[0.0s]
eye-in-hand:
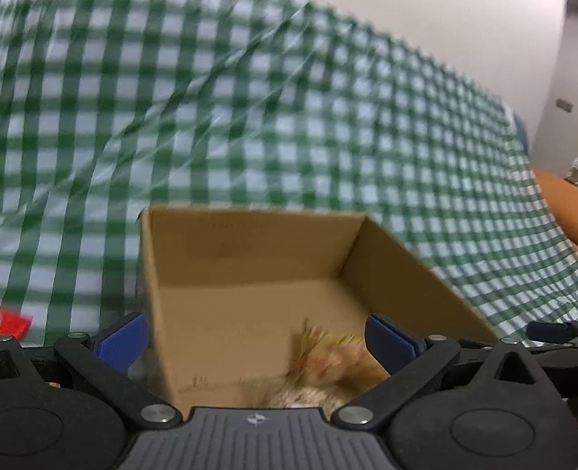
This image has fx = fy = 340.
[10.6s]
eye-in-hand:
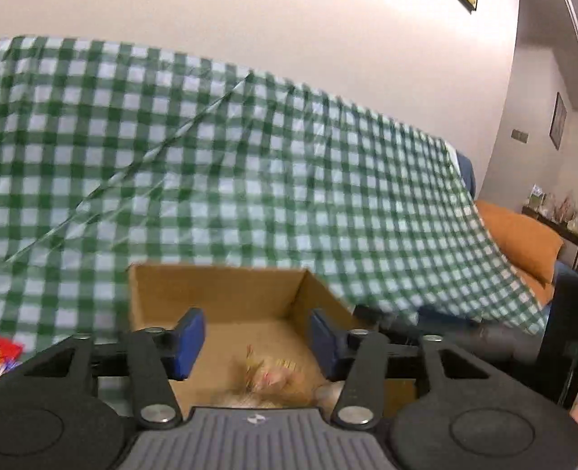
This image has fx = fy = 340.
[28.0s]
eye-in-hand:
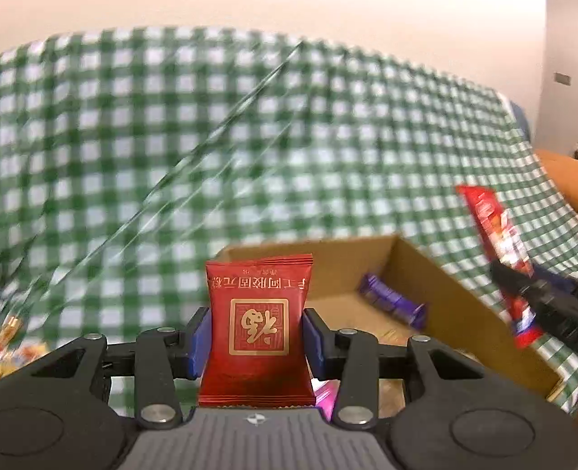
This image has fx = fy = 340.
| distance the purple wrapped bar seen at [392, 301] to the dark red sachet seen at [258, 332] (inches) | 15 |
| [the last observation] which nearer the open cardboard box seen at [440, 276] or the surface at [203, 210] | open cardboard box seen at [440, 276] |
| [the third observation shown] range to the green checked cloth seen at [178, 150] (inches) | 23 |
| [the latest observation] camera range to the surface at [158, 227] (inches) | 21 |
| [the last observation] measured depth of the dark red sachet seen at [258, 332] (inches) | 6 |
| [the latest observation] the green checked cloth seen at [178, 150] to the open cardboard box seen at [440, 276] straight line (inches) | 19 |
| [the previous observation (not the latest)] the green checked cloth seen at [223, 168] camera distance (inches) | 27 |
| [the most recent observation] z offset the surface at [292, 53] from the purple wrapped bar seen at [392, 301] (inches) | 7 |
